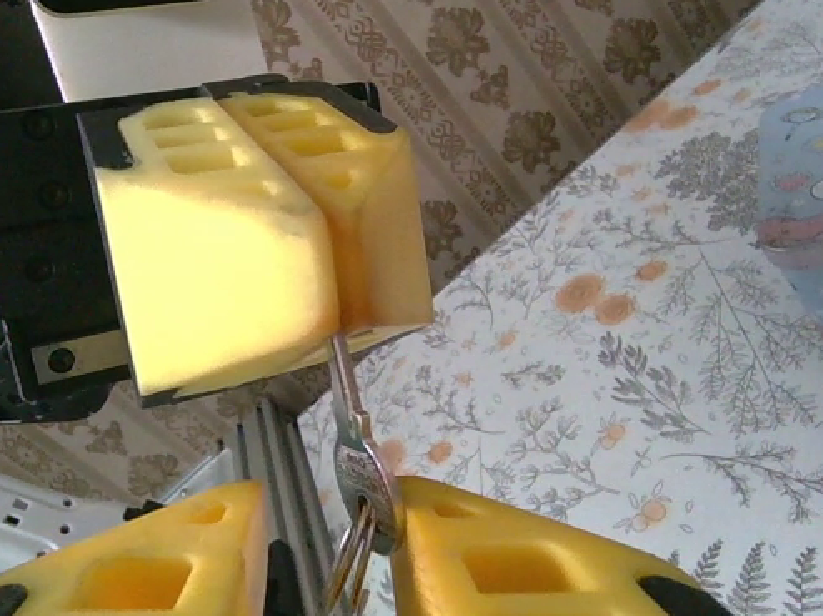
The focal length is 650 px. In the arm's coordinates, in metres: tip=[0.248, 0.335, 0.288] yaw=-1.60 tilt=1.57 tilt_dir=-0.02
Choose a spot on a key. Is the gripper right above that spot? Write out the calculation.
Key: pixel (365, 480)
Where the gripper would land: below the picture
Error right in the picture ≈ 0.010 m
Error up in the picture ≈ -0.004 m
Picture right, in the arm's axes = (cos(yaw), sin(yaw)) = (cos(-1.60), sin(-1.60)) = (-0.029, -1.000)
Picture up, in the arm's axes = (-sin(yaw), cos(yaw)) = (1.000, -0.029)
Move = error right · picture right + error up · picture up = 0.010 · (-0.029, -1.000) + (-0.004) · (1.000, -0.029) = (-0.004, -0.010) m
Goal = tip + move = (0.248, 0.335) + (-0.004, -0.010) = (0.244, 0.325) m
Length of the move = √((-0.004)² + (-0.010)²) = 0.011 m
Lined up (within 0.02 m)? 0.011 < 0.02, so yes
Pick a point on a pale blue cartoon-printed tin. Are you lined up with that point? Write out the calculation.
Pale blue cartoon-printed tin: pixel (805, 125)
Where the gripper would land: below the picture
Error right in the picture ≈ 0.199 m
Error up in the picture ≈ 0.285 m
Picture right, in the arm's axes = (cos(yaw), sin(yaw)) = (cos(-1.60), sin(-1.60)) = (-0.029, -1.000)
Picture up, in the arm's axes = (-sin(yaw), cos(yaw)) = (1.000, -0.029)
Move = error right · picture right + error up · picture up = 0.199 · (-0.029, -1.000) + 0.285 · (1.000, -0.029) = (0.279, -0.207) m
Goal = tip + move = (0.248, 0.335) + (0.279, -0.207) = (0.527, 0.128) m
Length of the move = √(0.279² + (-0.207)²) = 0.347 m
Lined up (within 0.02 m)? 0.347 ≥ 0.02, so no
